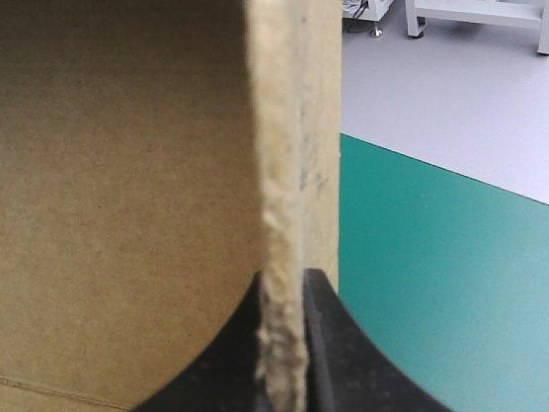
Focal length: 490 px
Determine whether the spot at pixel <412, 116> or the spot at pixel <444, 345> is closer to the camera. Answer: For the spot at pixel <412, 116> versus the spot at pixel <444, 345>, closer to the camera is the spot at pixel <444, 345>.
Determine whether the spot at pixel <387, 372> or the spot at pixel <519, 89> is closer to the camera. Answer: For the spot at pixel <387, 372> versus the spot at pixel <519, 89>, closer to the camera is the spot at pixel <387, 372>.
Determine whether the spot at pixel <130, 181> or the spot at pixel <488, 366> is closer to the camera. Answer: For the spot at pixel <130, 181> versus the spot at pixel <488, 366>, closer to the camera is the spot at pixel <130, 181>.
